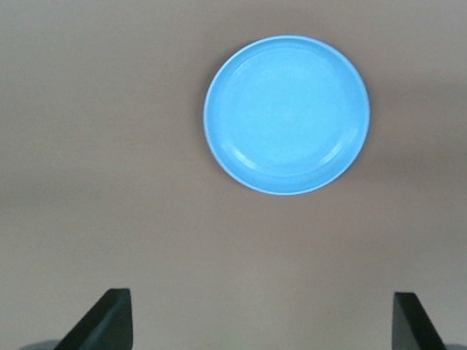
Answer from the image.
offset from gripper axis to the plate near (286, 110): 0.003 meters right / 0.049 meters up
end effector to the plate near (286, 110) axial: 0.391 meters
